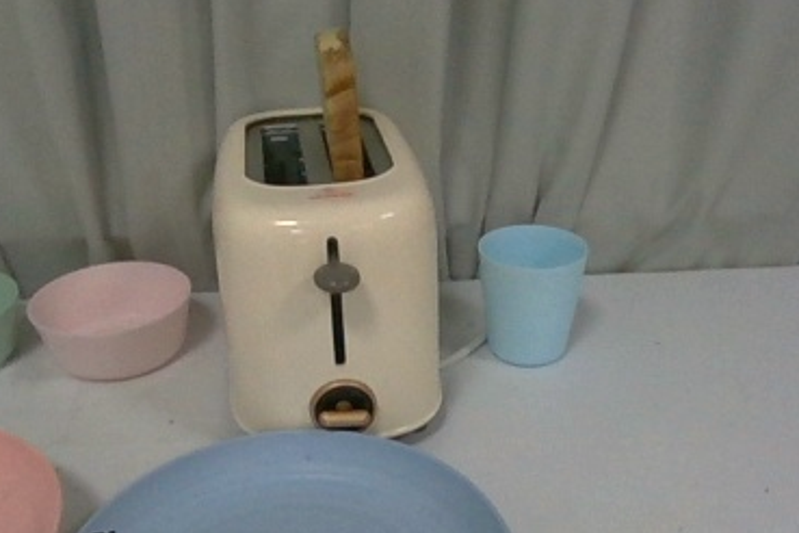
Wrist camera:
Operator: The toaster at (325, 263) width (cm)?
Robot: Approximately 12.3 cm
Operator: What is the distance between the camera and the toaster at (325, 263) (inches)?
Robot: Approximately 18.3 in
